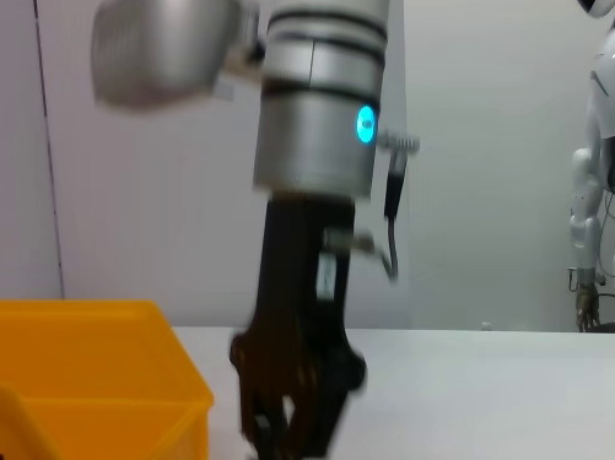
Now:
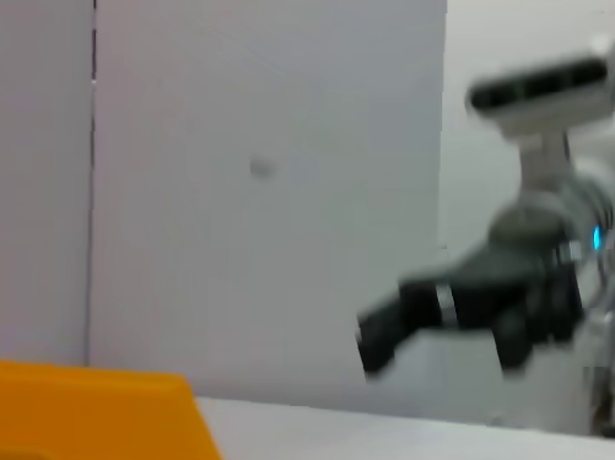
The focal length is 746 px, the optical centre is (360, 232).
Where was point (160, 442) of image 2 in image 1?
[136, 369]
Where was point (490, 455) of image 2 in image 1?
[478, 358]
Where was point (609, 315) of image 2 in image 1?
[590, 220]
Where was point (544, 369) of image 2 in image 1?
[529, 279]
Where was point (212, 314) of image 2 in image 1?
[187, 245]
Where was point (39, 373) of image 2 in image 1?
[3, 310]
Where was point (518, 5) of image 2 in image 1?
out of view
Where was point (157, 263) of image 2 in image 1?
[125, 197]
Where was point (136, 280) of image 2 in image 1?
[105, 216]
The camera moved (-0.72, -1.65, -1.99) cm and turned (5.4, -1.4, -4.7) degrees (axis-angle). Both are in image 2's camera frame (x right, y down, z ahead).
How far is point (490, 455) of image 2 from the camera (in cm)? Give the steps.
In image 1: (478, 358)
Lens distortion: small
Corrected for the turn = (478, 358) rotated by (-5.4, 1.4, 4.7) degrees = (486, 443)
Parallax in y = 443 − 455 = -12 px
Pixels from centre = 443 − 232 = 211 px
Depth = (focal length × move down − pixels from centre × move ahead) ÷ parallax = (746 × (-1.65) − 211 × (-1.99)) ÷ (-12) = (-1230.9 − (-419.89)) ÷ (-12) = -811.01 ÷ (-12) = 67.6 cm
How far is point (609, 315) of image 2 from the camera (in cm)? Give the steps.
In image 1: (590, 220)
Lens distortion: small
Corrected for the turn = (590, 220) rotated by (-5.4, 1.4, 4.7) degrees = (608, 310)
Parallax in y = 310 − 315 = -5 px, too small to triangulate
Depth by eye ≈ 210.9 cm
